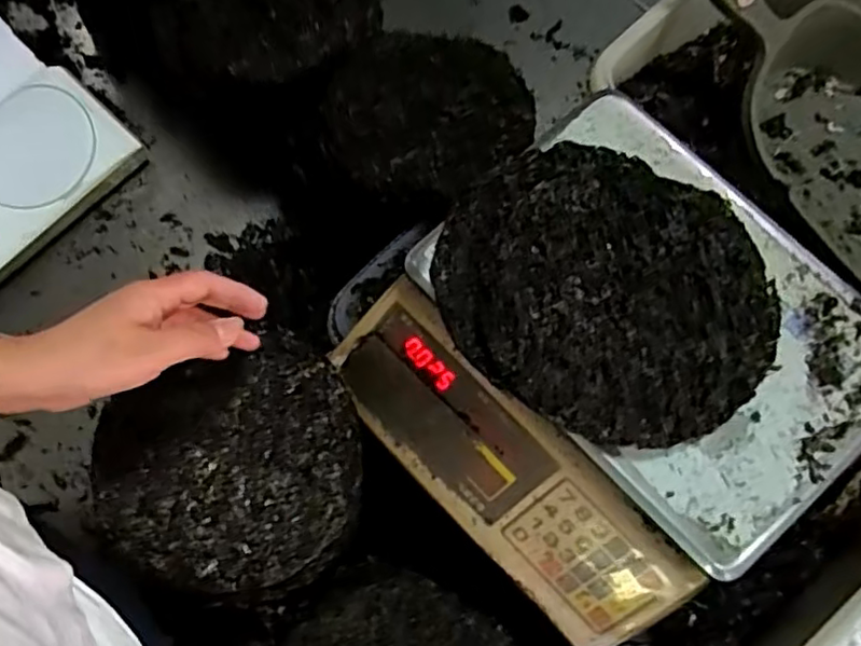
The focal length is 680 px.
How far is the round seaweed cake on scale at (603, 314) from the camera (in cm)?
49.3
